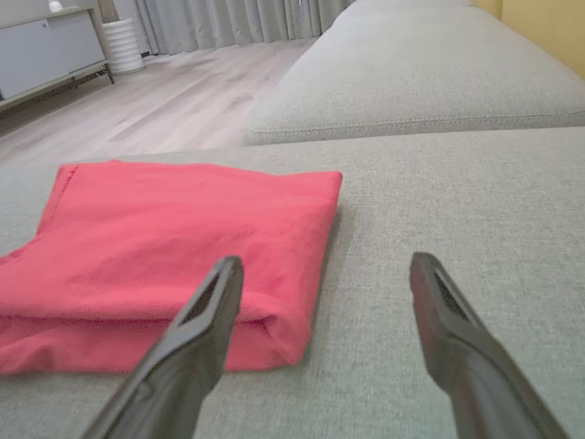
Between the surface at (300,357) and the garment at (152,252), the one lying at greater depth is the garment at (152,252).
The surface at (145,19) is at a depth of 149 inches.
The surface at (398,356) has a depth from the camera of 7 inches.
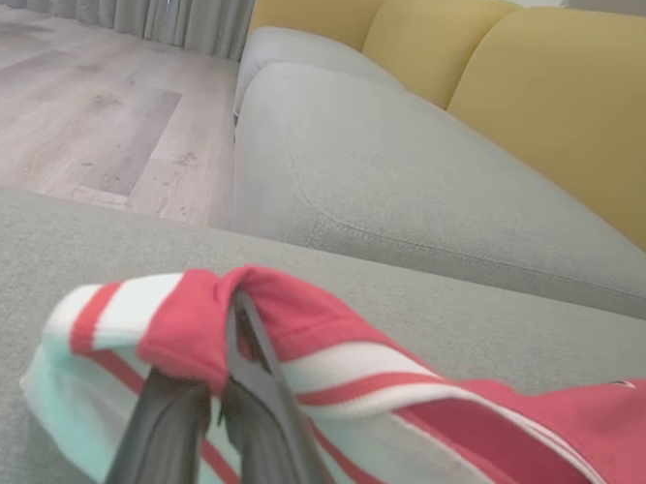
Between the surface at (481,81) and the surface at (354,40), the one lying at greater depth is the surface at (354,40).
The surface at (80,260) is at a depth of 10 inches.
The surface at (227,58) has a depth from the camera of 133 inches.
